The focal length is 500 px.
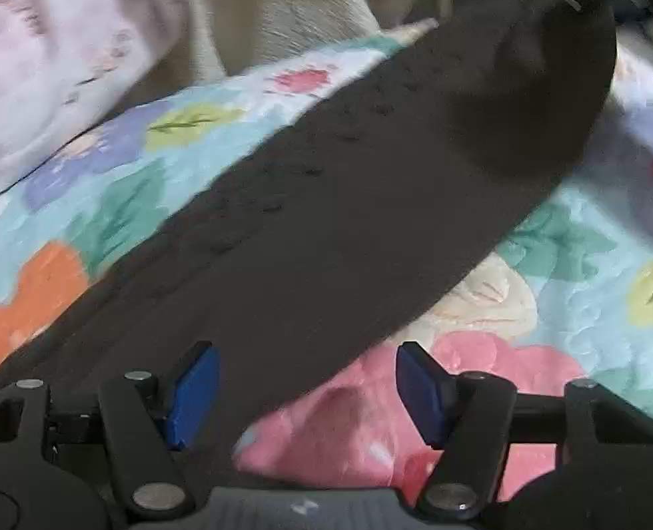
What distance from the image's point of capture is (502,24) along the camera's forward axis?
35.9cm

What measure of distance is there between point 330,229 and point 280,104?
14.1cm

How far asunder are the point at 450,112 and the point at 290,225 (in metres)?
0.131

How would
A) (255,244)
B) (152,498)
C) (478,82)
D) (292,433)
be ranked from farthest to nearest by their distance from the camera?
(478,82) → (255,244) → (292,433) → (152,498)

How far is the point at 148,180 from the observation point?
29.7cm

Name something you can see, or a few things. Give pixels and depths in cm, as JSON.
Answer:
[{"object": "dark garment", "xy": [295, 238], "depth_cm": 23.2}, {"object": "floral quilt", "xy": [594, 278], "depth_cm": 22.0}]

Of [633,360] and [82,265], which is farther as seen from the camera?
[82,265]

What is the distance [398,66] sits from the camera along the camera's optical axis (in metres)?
0.328

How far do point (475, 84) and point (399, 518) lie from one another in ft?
1.006

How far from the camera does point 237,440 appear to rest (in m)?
0.177

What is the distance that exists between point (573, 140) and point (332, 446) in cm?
23.3

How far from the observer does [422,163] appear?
26.4cm

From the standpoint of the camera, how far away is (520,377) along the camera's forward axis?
0.191 meters

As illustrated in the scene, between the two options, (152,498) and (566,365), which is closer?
(152,498)

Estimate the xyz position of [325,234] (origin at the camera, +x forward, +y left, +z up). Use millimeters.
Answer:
(233, 0, 14)

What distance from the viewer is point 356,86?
0.314 m

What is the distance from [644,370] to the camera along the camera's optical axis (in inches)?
7.25

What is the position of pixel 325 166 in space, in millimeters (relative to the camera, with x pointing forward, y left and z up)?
(265, 0, 53)
